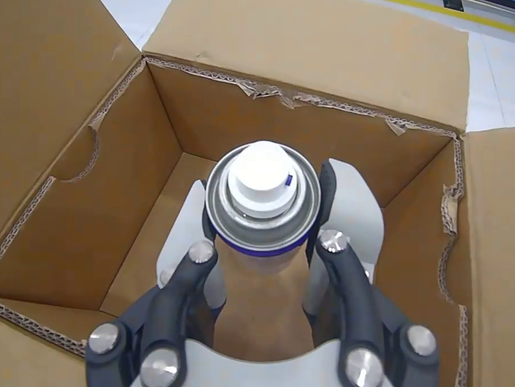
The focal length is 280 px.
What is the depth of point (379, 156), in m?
0.285
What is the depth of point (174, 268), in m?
0.087
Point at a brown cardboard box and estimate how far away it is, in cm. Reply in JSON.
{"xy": [65, 144], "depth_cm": 21.0}
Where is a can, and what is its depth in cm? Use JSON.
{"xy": [262, 192], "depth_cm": 8.5}
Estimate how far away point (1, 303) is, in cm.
16.0
